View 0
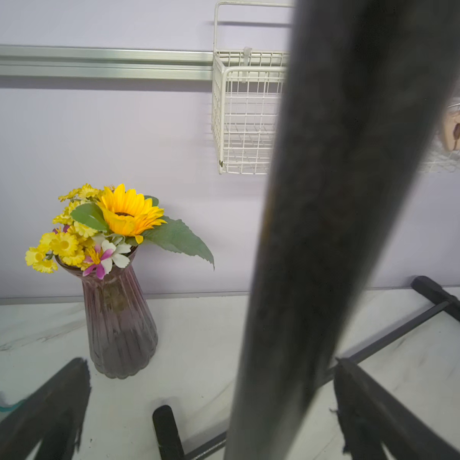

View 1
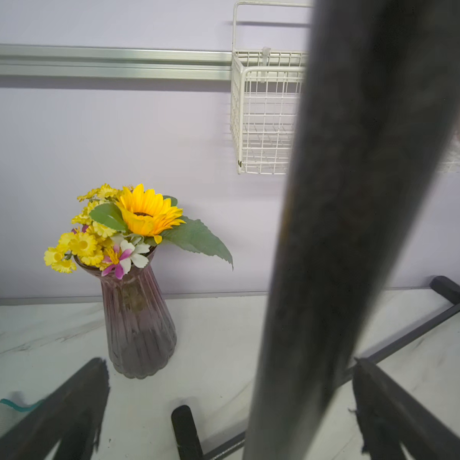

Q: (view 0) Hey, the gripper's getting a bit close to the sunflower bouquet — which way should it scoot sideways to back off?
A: right
